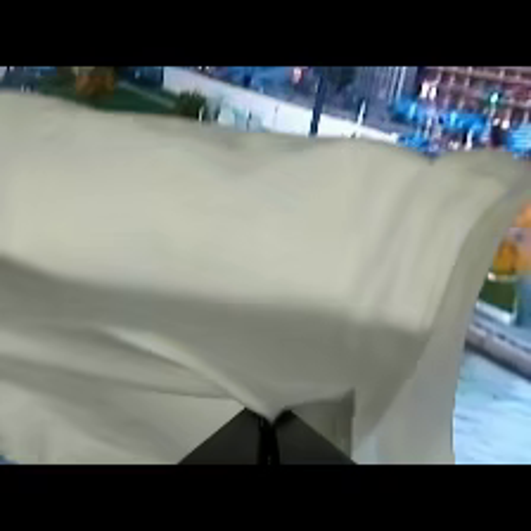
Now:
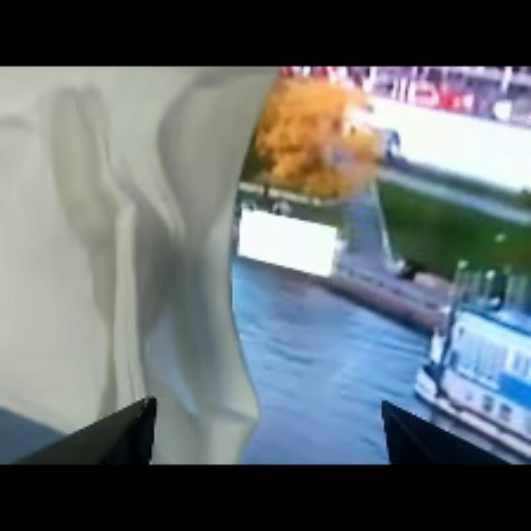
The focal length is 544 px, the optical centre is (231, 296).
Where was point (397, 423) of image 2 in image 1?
on the gripper
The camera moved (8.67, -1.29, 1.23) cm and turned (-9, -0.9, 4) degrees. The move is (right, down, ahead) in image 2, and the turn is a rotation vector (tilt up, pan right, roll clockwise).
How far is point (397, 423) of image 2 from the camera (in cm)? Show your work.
Match in image 1: it moves with the camera, so can't triangulate
Depth by eye ≈ 17.3 cm
